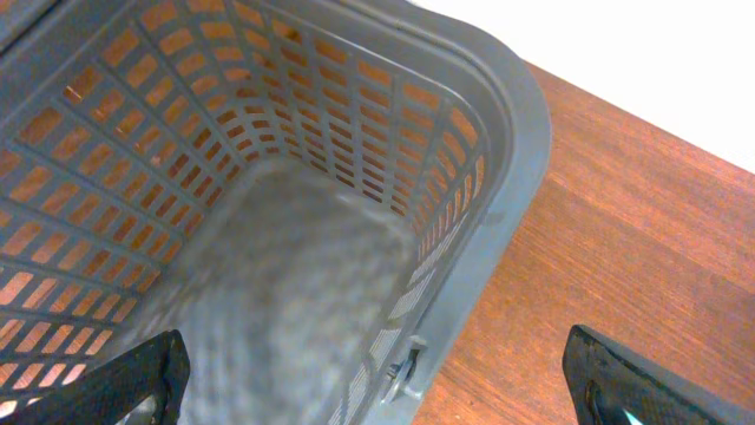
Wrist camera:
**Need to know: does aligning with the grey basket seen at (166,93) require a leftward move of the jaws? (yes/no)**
Yes

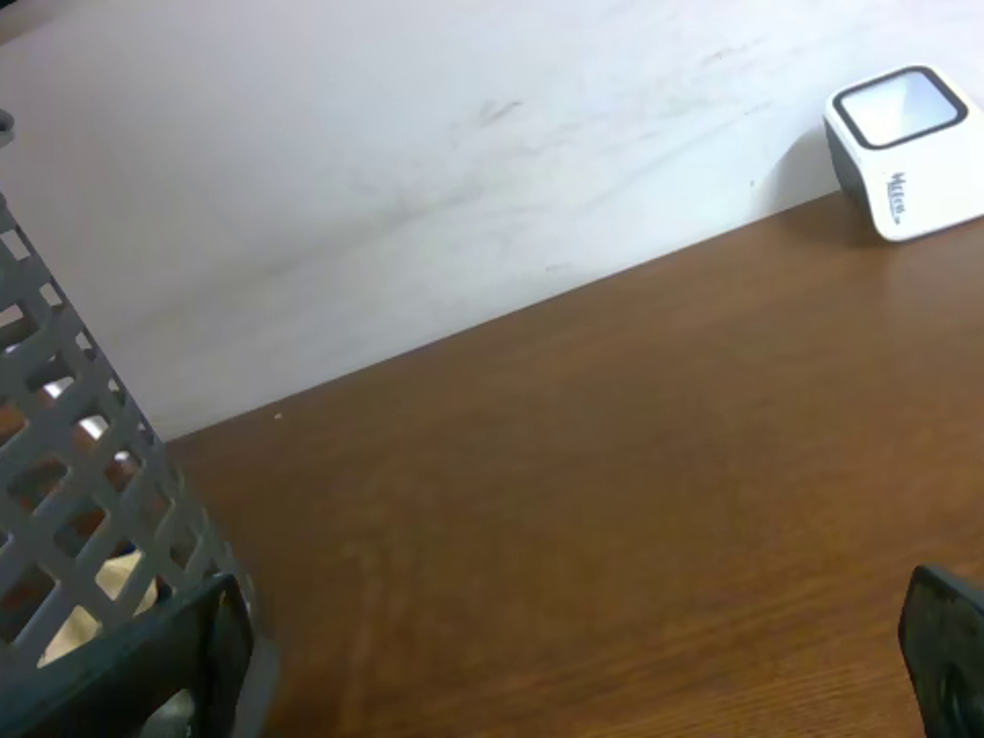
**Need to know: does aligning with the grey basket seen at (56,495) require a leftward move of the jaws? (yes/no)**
Yes

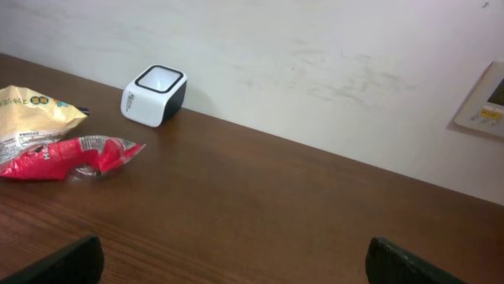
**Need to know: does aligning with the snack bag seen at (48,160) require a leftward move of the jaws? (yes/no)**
Yes

